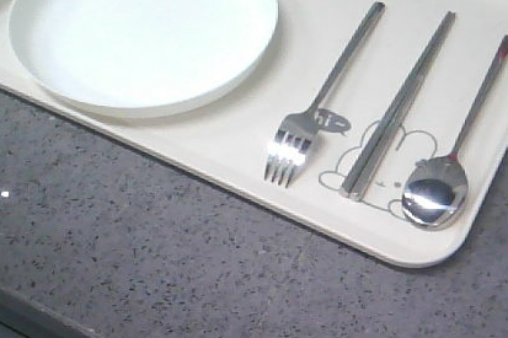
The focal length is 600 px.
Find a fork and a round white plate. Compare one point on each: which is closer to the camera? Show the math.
Fork: at (297, 134), depth ≈ 37.7 cm
Round white plate: at (121, 42), depth ≈ 42.7 cm
Compare the depths: 37.7 < 42.7
Closer: fork
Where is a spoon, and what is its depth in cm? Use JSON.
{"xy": [436, 187], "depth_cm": 36.0}
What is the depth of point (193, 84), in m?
0.406
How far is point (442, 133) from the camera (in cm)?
39.8
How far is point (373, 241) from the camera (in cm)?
35.3
